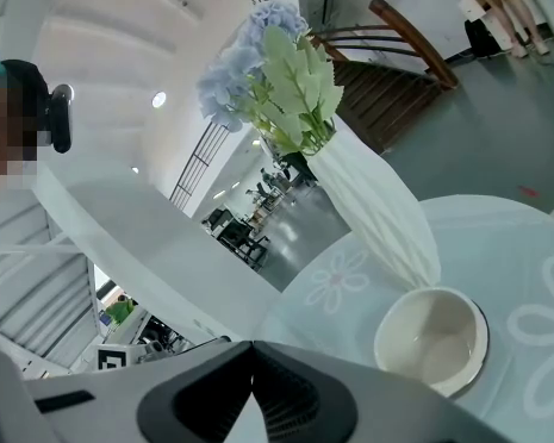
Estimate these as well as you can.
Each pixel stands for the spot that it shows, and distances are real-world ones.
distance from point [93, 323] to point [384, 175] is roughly 209.8 cm
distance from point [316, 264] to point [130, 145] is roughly 590.1 cm
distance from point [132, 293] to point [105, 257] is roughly 13.4 cm
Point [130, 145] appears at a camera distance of 398.1 cm.
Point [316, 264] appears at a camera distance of 45.0 cm.
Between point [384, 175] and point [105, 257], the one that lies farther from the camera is point [105, 257].
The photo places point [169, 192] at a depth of 544.0 cm.
